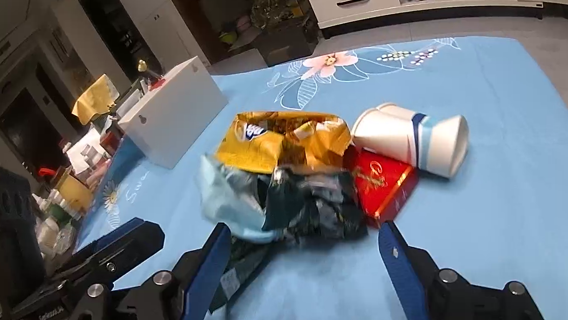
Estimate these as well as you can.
Prompt: Tell me the distance from the viewpoint to the white paper cup at pixel (386, 134). Report lengths in centimetres.
Response: approx. 19.8 centimeters

Prompt: Tell me the distance from the viewpoint to the red packet. Report lengths in centimetres.
Response: approx. 19.8 centimeters

Prompt: Tell me the distance from the viewpoint to the yellow snack bag. Report lengths in centimetres.
Response: approx. 18.6 centimeters

Prompt: Grasp planning: width of the white paper cup at pixel (386, 134)? Report lengths in centimetres.
Response: approx. 3.3 centimeters

